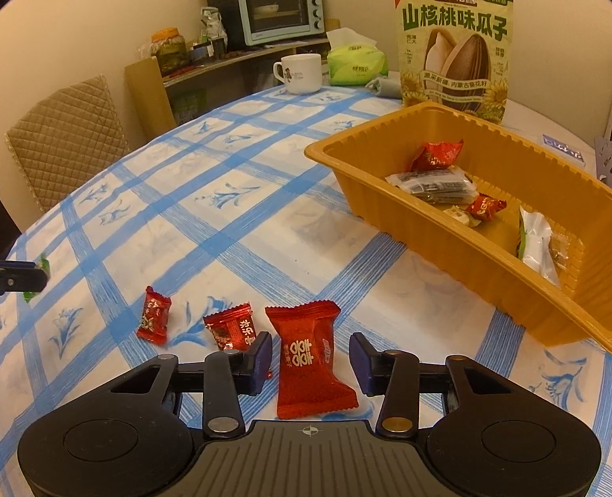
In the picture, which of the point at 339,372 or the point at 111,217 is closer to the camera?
the point at 339,372

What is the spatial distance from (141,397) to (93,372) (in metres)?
0.183

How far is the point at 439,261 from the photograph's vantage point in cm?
20.9

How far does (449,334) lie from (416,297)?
3.7cm

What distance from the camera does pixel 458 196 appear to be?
261 mm

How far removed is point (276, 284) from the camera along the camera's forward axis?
0.222 meters

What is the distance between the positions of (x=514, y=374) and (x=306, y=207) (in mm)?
228

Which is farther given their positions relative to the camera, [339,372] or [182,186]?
[182,186]

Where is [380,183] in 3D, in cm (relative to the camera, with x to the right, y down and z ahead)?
(5.0, -4.4, 19.1)

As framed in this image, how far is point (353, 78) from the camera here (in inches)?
23.03

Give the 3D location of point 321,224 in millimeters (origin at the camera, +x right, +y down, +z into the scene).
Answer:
(13, -21, 265)

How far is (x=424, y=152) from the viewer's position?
0.272m

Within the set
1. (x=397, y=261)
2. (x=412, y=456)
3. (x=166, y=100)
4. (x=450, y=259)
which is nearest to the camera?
(x=412, y=456)

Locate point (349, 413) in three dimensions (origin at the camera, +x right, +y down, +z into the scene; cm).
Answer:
(2.5, 9.3, 14.9)

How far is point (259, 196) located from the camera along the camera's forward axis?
30.7 cm

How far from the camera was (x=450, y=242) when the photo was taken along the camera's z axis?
18.0 centimetres

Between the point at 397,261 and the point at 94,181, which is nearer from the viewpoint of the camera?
the point at 397,261

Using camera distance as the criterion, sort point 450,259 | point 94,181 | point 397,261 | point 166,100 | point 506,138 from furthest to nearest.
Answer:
point 166,100 > point 94,181 > point 506,138 > point 397,261 > point 450,259

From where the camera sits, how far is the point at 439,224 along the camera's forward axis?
0.530 feet

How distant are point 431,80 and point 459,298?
0.390 meters

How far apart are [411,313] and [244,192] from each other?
0.214m

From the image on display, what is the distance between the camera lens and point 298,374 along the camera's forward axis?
0.149 m

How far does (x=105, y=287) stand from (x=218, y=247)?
12.3 centimetres
